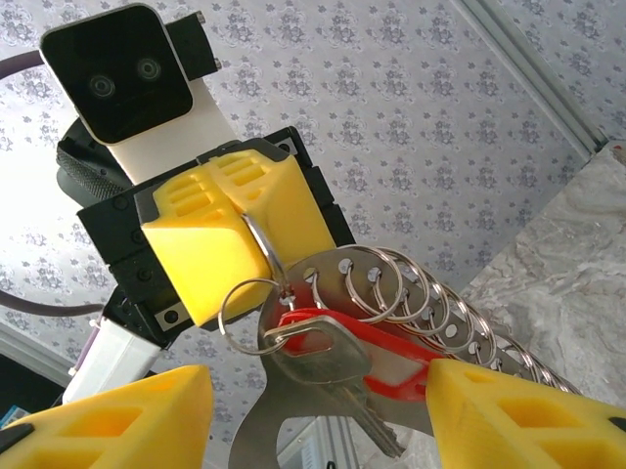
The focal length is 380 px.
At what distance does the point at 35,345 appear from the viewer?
2.486 feet

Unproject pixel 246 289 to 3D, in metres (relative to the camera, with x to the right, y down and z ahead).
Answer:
(-0.017, 0.014, 0.098)

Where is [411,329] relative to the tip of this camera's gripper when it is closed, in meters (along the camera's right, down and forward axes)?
(0.024, -0.011, 0.003)

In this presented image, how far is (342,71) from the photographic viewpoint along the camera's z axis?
0.669 metres

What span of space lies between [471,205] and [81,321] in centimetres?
81.3

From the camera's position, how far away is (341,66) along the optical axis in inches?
26.24

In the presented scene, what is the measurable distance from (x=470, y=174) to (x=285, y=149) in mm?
651

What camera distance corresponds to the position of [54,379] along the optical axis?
29.72 inches

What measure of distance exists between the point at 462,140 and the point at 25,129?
0.776m

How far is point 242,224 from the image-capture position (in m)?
0.094

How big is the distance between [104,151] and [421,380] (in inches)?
8.19

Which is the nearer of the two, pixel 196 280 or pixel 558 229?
pixel 196 280

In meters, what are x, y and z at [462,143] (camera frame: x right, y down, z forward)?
(0.282, -0.175, 0.725)

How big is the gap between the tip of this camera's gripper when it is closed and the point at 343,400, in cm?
0.9

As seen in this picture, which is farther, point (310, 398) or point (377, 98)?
point (377, 98)

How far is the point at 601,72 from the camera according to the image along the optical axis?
0.589 meters

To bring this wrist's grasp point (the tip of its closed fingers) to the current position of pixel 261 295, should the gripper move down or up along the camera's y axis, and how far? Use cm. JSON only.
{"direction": "up", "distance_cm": 1.9}

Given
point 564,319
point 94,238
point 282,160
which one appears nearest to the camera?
point 282,160

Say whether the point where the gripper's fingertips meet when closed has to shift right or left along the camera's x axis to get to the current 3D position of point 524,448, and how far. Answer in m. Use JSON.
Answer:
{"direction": "right", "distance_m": 0.030}

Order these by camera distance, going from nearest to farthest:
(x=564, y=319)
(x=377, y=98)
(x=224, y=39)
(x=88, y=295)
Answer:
(x=564, y=319)
(x=224, y=39)
(x=377, y=98)
(x=88, y=295)

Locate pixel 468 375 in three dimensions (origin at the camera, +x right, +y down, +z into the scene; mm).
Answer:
(33, 30, 81)

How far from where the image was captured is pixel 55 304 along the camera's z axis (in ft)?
2.422

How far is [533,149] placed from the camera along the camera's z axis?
74.1 cm

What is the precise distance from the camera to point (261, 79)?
66.0 cm

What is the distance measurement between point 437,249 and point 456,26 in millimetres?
413

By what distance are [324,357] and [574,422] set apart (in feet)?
0.161

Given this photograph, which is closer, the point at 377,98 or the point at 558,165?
the point at 377,98
